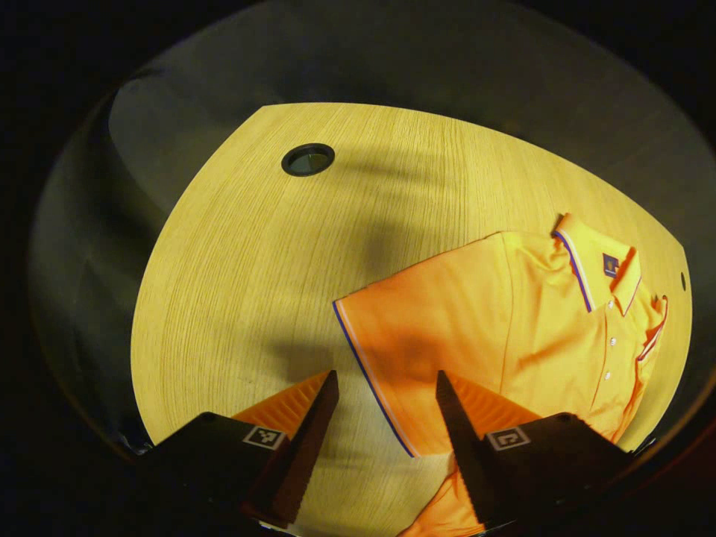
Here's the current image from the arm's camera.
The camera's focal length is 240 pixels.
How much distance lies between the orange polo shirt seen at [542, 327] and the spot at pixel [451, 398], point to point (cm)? 13.8 cm
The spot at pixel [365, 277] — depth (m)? 0.199 m
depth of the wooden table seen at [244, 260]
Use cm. 21.3 cm
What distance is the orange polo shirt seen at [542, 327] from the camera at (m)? 0.166 m
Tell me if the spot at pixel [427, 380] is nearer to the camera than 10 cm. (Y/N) N
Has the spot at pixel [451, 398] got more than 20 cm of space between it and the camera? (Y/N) N
